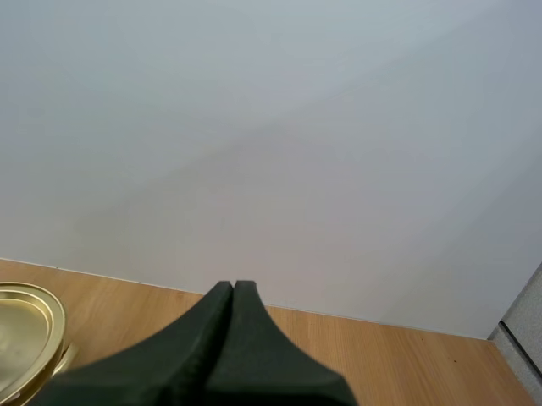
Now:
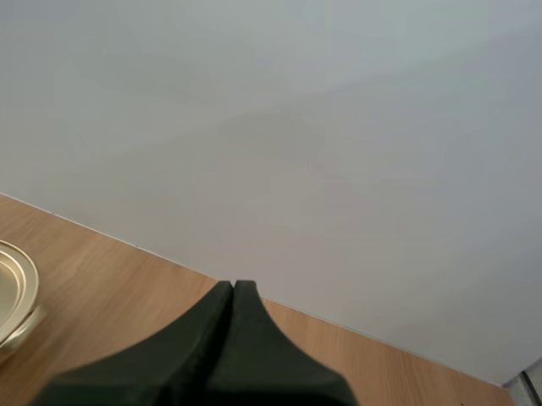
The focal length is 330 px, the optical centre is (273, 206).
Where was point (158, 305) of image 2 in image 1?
hidden
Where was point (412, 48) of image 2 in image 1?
[340, 71]
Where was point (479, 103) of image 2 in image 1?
[403, 104]
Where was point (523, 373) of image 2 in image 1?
[501, 322]
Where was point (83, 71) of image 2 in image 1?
[70, 136]
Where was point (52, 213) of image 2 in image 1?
[57, 267]
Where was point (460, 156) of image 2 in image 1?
[399, 147]
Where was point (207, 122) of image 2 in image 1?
[185, 159]
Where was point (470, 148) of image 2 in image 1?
[405, 140]
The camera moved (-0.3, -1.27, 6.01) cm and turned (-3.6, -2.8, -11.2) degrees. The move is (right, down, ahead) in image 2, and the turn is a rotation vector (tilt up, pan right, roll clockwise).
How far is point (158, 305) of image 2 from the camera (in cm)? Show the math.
Same point in image 1: hidden, so can't triangulate
Depth ≈ 43.5 cm
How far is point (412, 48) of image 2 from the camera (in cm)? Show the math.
Same point in image 1: (340, 71)
Lens distortion: small
Corrected for the turn = (340, 71) rotated by (3.6, 2.8, 11.2) degrees = (387, 62)
Parallax in x = 387 − 412 = -25 px
Pixels from centre = 387 − 273 = 114 px
Depth = (focal length × move right − pixels from centre × move ahead) / parallax = (330 × (-0.3) − 114 × 6.01) / (-25) = (-99 − 685.14) / (-25) = -784.14 / (-25) = 31.4 cm
